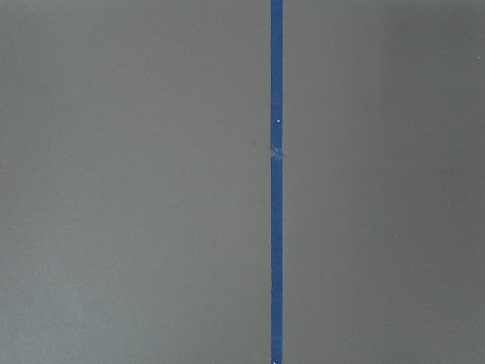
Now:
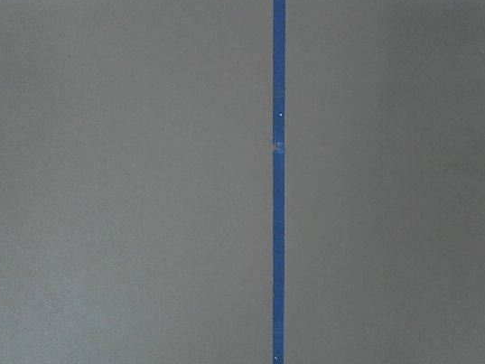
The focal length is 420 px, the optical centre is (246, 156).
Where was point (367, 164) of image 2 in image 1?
[364, 170]
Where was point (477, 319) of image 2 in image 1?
[475, 323]
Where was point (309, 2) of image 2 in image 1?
[306, 9]
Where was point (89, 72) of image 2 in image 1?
[88, 79]
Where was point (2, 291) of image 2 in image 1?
[1, 297]
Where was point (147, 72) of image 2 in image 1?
[146, 79]
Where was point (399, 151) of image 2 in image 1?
[397, 156]
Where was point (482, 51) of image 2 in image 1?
[479, 57]
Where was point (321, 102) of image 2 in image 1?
[318, 108]
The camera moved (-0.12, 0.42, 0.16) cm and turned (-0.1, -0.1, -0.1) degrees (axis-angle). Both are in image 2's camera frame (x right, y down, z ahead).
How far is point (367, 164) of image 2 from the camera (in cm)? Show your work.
Same point in image 1: (364, 170)
Lens distortion: small
With the camera's turn undone = (364, 170) rotated by (0.1, 0.1, 0.1) degrees = (365, 169)
Disparity in y = 169 - 164 = 5 px, too small to triangulate
Depth ≈ 35.7 cm
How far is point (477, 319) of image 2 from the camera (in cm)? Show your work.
Same point in image 1: (475, 323)
Lens distortion: small
With the camera's turn undone = (475, 323) rotated by (0.1, 0.1, 0.1) degrees = (476, 323)
Disparity in y = 323 - 319 = 4 px, too small to triangulate
Depth ≈ 37.2 cm
